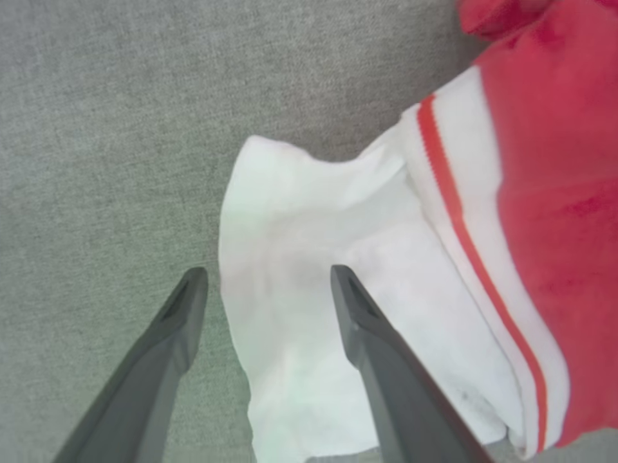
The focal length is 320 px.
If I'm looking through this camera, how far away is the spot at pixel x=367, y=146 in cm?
I'd say 11.1cm.

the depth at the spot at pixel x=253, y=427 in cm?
About 12.7cm from the camera.

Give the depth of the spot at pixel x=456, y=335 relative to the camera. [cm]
That's 11.8cm.

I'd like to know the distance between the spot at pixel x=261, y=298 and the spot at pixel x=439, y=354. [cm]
Roughly 6.8cm.

